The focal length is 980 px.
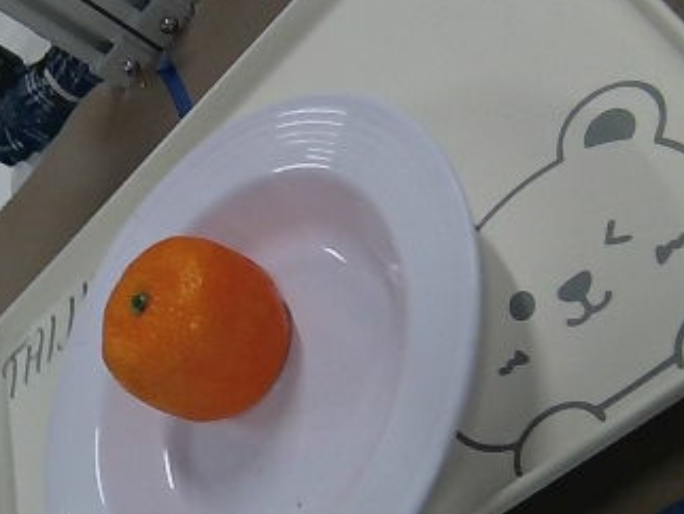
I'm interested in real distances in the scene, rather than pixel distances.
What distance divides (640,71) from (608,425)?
0.120 meters

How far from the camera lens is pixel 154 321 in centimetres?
36.0

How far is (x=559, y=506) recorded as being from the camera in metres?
0.289

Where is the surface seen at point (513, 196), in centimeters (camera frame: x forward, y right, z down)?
(34.6, 5.8, -2.0)

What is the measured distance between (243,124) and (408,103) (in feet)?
0.225

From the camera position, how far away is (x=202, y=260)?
36.9 centimetres

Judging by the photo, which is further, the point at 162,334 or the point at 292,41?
the point at 292,41

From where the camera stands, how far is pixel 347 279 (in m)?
0.384

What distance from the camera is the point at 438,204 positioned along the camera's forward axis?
0.323m

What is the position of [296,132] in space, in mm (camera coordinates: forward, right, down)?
(389, -18, -49)

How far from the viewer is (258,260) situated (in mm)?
418

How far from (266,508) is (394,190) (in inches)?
5.03

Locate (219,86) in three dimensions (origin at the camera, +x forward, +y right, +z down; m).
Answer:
(0.478, -0.059, -0.083)

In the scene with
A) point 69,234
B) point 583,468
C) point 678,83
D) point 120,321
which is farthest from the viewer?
point 69,234

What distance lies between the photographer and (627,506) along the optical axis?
0.908 ft

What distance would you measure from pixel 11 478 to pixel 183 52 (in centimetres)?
24.6

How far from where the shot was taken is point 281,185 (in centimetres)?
39.9

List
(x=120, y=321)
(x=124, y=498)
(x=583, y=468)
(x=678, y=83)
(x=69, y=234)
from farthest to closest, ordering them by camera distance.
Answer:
(x=69, y=234) → (x=124, y=498) → (x=120, y=321) → (x=678, y=83) → (x=583, y=468)

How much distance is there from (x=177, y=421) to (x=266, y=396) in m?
0.055

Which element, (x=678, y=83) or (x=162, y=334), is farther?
(x=162, y=334)

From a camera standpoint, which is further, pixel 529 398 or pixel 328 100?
pixel 328 100

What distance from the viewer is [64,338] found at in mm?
508

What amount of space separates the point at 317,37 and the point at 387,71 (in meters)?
0.057
